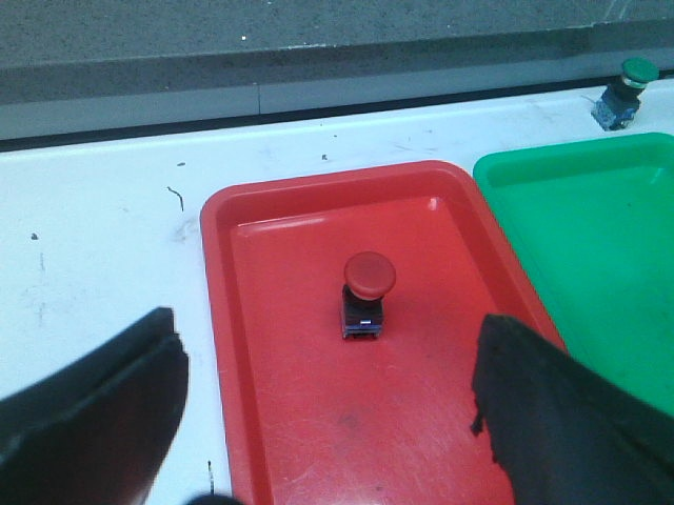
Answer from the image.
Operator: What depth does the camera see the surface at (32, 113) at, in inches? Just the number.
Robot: 19.5
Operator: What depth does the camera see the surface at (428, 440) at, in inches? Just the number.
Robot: 14.8
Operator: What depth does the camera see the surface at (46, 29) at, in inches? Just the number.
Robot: 19.0
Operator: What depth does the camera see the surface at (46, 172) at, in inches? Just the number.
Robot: 19.9
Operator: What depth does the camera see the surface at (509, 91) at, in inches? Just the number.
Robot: 25.3
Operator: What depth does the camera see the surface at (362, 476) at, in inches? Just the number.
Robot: 14.0
